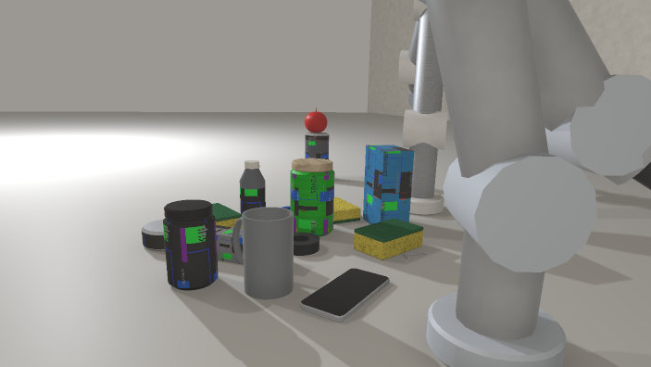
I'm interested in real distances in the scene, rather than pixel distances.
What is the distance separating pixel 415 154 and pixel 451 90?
1.921 feet

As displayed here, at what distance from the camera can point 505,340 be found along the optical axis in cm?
40.9

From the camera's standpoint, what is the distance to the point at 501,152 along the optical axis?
1.227 feet

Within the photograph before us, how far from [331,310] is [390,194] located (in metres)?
0.363

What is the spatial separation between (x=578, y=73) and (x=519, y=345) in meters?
0.275

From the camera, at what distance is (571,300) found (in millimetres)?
566

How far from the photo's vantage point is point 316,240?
2.413ft

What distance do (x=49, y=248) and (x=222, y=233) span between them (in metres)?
0.305

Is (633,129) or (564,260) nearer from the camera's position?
(564,260)

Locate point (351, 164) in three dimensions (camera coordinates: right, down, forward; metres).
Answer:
(0.100, -0.071, 1.645)

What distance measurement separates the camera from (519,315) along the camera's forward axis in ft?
1.328

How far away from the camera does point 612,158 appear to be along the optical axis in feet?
1.476

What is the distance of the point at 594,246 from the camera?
0.778 metres

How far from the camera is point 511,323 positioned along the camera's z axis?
0.407 meters

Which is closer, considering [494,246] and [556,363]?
[494,246]

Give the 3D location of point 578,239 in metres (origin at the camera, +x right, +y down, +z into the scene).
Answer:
(0.226, 0.050, 0.369)

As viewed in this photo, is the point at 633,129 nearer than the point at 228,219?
Yes
